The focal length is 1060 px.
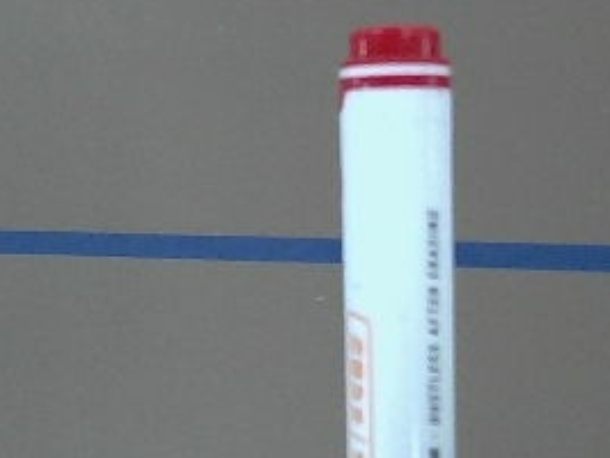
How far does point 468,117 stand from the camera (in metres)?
0.397

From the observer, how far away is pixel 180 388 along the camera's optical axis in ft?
1.407

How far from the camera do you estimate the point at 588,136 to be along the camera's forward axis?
385 mm

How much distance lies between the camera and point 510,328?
39.4 cm

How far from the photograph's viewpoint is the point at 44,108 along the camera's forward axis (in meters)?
0.443

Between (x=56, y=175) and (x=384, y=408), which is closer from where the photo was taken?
(x=384, y=408)

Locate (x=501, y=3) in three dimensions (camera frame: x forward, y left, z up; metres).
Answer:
(0.393, -0.073, 0.084)

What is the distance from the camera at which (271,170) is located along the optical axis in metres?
0.418

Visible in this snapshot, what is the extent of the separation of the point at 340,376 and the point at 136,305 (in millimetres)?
89

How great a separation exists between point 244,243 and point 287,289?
0.083 ft

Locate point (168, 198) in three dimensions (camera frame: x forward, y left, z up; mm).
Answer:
(429, 55, 13)

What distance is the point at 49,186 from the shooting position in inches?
17.45

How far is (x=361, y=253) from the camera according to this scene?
0.138 meters

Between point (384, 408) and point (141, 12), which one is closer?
point (384, 408)

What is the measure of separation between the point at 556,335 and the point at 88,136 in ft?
0.665

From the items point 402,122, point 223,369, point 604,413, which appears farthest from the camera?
point 223,369

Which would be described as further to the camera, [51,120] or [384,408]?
[51,120]

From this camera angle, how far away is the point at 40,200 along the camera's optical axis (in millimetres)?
444

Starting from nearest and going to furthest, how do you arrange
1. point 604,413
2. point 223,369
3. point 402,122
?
point 402,122 → point 604,413 → point 223,369

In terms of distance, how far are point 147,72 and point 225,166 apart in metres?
0.051

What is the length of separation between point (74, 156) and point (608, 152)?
0.213 metres

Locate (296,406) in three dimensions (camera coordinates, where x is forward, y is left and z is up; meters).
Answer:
(0.416, 0.003, -0.069)

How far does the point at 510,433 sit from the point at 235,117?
6.32 inches
